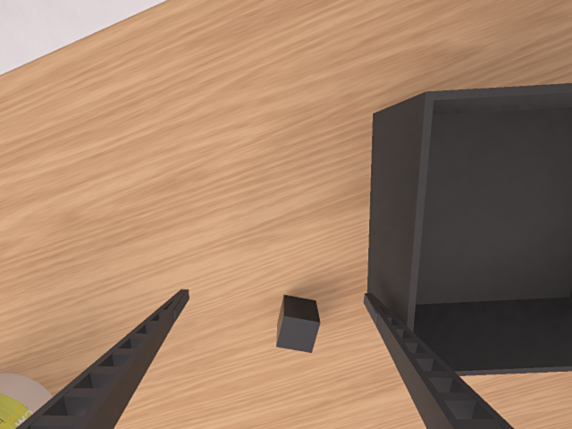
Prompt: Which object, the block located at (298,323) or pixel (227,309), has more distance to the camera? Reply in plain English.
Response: Of the two, the block located at (298,323) and pixel (227,309), the farther is pixel (227,309).

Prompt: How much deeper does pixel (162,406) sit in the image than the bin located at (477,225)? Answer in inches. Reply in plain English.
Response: Seen from the camera, pixel (162,406) lies further off than the bin located at (477,225) by about 1.7 in.

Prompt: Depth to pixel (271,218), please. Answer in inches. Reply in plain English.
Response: The z-distance from the camera to pixel (271,218) is 6.5 in.

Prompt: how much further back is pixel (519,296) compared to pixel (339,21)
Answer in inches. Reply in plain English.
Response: How much farther pixel (519,296) is than pixel (339,21) from the camera: 1.6 in.

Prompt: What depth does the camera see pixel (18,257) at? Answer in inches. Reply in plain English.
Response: The picture puts pixel (18,257) at a depth of 6.7 in.

